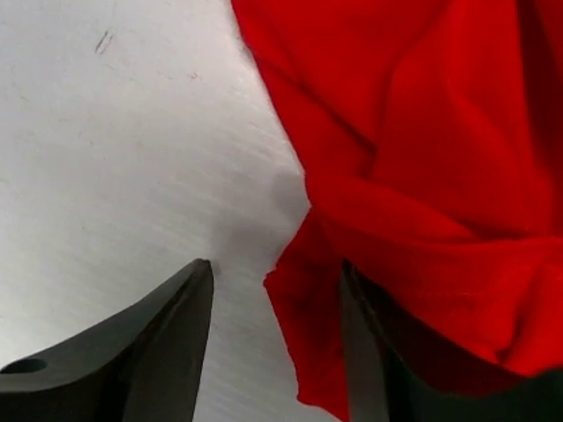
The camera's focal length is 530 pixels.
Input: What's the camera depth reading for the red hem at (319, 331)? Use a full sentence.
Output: The distance from the camera to the red hem at (319, 331) comes out to 15 cm.
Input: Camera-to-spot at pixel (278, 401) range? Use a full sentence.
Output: The image puts the spot at pixel (278, 401) at a depth of 16 cm.
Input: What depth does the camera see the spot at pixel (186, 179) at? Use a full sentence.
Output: The camera is separated from the spot at pixel (186, 179) by 15 cm.
